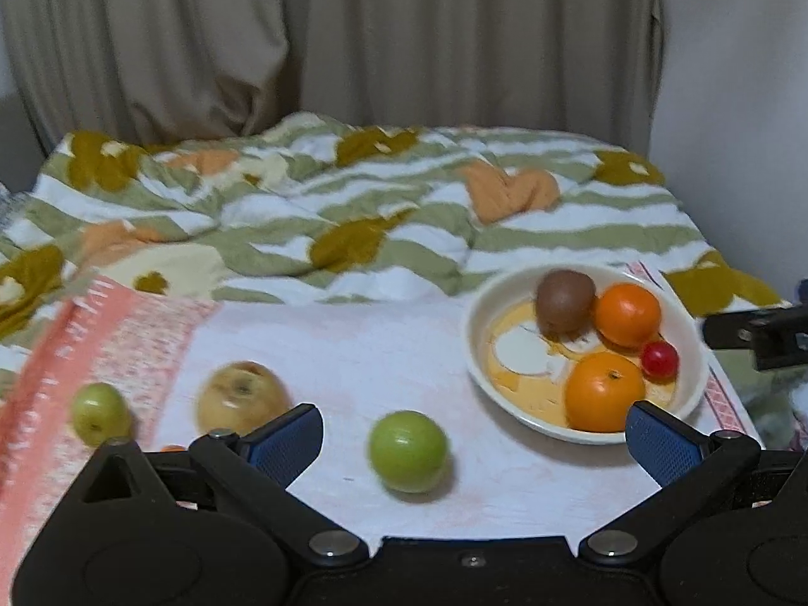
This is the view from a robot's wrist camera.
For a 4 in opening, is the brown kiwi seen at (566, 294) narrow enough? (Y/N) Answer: Y.
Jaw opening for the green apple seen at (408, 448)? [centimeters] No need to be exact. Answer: 5 cm.
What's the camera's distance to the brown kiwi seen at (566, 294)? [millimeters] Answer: 386 mm.
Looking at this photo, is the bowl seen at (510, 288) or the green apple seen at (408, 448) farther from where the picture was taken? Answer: The bowl.
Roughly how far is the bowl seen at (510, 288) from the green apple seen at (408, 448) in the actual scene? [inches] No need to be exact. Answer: 8 in.
